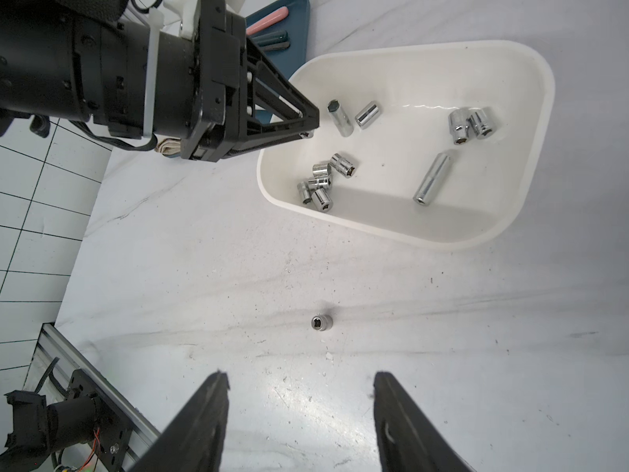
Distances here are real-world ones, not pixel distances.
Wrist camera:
How far does pixel (243, 239) sit from pixel (578, 456)? Answer: 36.6cm
How far does pixel (307, 82) sit from the bare counter at (505, 327)? Answer: 30.0cm
How far does pixel (253, 100) sit from pixel (457, 157)? Answer: 20.9cm
How far does pixel (170, 245) sit from pixel (210, 105)? Answer: 37.1cm
